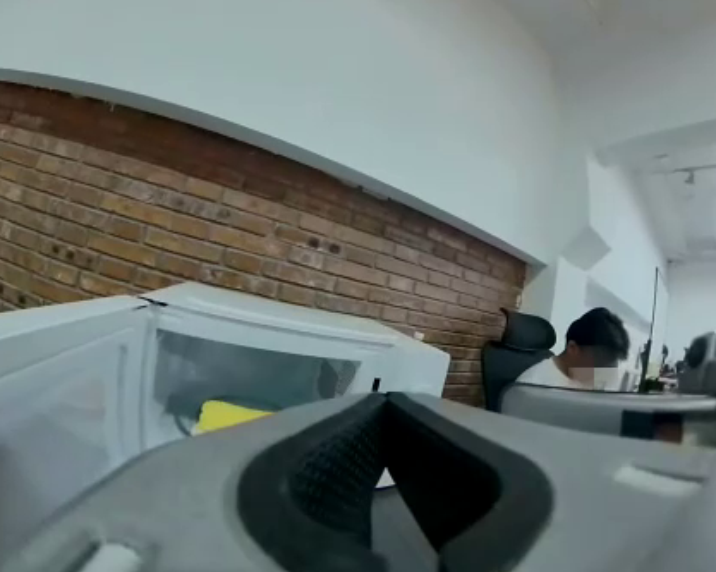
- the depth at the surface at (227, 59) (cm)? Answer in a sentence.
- Along the camera's viewing axis, the surface at (227, 59) is 54.8 centimeters out.
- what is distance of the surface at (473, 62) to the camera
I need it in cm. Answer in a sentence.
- From the lens, the surface at (473, 62) is about 86.5 centimeters away.
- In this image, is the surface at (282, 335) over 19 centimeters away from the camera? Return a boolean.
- true
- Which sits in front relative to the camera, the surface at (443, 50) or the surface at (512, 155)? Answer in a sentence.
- Looking at the surface at (443, 50) and the surface at (512, 155), the camera sits closer to the surface at (443, 50).
